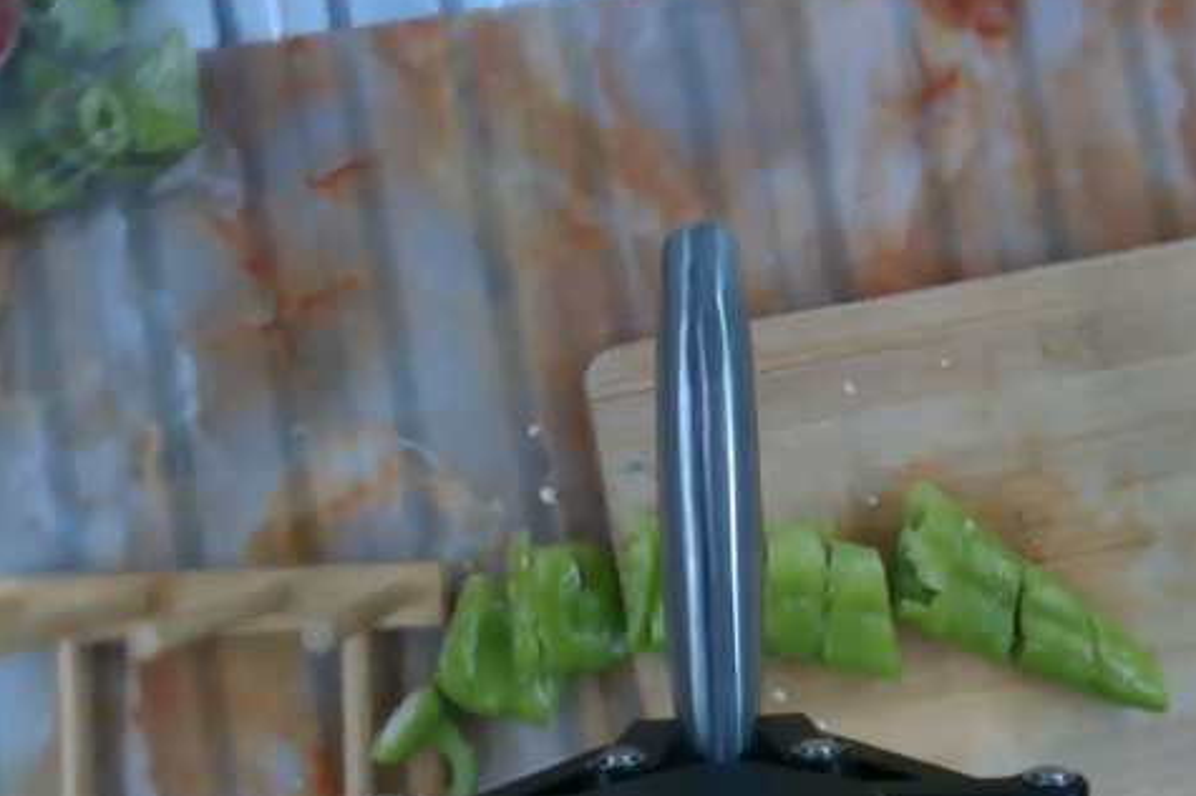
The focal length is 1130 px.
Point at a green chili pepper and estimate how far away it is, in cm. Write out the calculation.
Location: (560, 575)
Edges: (562, 547), (571, 670)
Apparent span = sqrt((571 - 562)**2 + (670 - 547)**2) = 123 px
Real span ~ 4.1 cm
Depth = focal length * real span / apparent span = 1130 * 4.1 / 123 = 37.7 cm
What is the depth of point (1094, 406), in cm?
39.5
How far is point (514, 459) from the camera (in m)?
0.406
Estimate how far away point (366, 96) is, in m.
0.409
